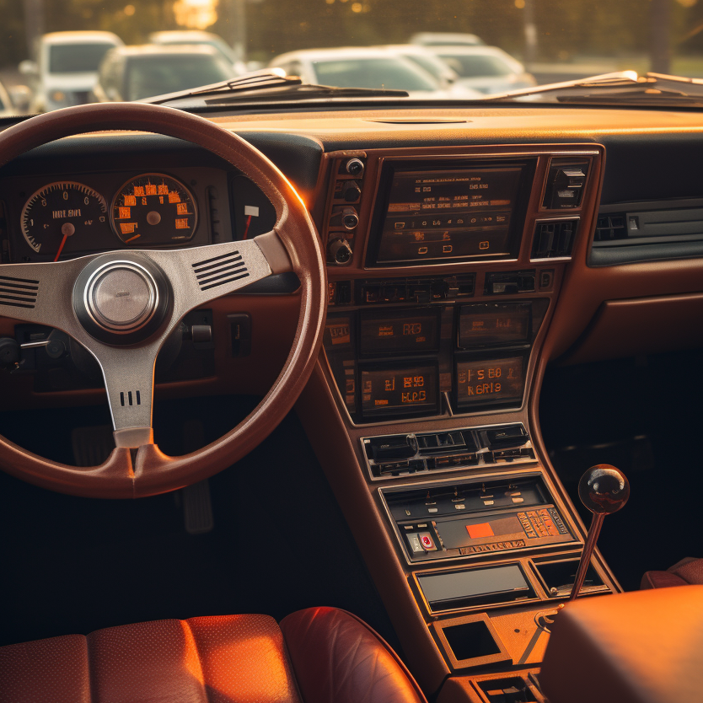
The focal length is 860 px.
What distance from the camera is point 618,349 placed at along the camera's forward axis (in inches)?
111

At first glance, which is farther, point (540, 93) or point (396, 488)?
point (540, 93)

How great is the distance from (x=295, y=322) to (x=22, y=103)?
21.8ft

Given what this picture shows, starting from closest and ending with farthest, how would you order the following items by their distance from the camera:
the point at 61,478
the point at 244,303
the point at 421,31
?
the point at 61,478 → the point at 244,303 → the point at 421,31

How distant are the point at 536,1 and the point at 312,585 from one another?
6.84 feet

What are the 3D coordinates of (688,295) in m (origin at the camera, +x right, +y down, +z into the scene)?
(1.07, -0.18, 2.74)

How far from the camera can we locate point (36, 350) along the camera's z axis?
1935mm

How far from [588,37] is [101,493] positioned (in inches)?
111

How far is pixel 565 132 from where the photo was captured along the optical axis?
2.28 m

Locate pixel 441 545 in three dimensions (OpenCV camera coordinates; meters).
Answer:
(0.23, 0.49, 2.19)

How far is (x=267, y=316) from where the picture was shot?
216 cm

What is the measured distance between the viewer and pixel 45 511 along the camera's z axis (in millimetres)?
2738

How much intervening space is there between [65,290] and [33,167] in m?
0.44

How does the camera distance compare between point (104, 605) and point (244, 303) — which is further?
point (104, 605)

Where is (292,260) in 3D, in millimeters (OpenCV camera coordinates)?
(-120, -185, 1748)

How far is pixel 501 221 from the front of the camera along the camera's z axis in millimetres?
2319

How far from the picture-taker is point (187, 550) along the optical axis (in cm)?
271

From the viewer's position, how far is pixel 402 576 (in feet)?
6.90

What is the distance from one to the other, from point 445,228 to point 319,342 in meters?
0.71

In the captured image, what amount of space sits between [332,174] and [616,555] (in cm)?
161

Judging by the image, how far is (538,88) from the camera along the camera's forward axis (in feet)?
8.74

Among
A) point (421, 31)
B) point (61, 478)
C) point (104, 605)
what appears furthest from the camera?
point (421, 31)

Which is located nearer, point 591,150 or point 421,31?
point 591,150
